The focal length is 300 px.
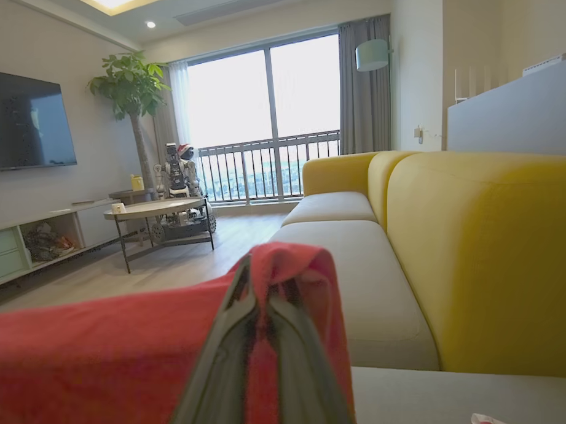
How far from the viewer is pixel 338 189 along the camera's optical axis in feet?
9.112

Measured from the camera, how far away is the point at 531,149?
33.71 inches

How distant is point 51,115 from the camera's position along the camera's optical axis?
2.456 metres

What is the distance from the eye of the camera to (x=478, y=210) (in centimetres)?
55.8

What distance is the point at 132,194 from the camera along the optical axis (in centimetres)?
293.5

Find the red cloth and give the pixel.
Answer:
(50, 360)

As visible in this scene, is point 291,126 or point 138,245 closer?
point 138,245

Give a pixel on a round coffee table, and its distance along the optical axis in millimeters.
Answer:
(153,208), 2213 millimeters

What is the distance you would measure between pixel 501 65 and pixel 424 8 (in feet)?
2.297

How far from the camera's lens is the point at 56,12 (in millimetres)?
2589

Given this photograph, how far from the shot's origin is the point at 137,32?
3422 millimetres

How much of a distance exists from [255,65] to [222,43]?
46.7 cm

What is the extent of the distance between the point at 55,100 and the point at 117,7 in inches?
47.75

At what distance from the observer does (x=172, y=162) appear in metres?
2.957

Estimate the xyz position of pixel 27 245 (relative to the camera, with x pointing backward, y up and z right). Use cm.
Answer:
(-219.4, -25.8, -196.7)

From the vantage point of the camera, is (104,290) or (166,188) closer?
(104,290)

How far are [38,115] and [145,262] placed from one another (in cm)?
150.1

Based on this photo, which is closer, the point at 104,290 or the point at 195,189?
the point at 104,290

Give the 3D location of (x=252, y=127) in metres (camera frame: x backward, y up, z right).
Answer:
(-3.932, 1.084, -0.389)
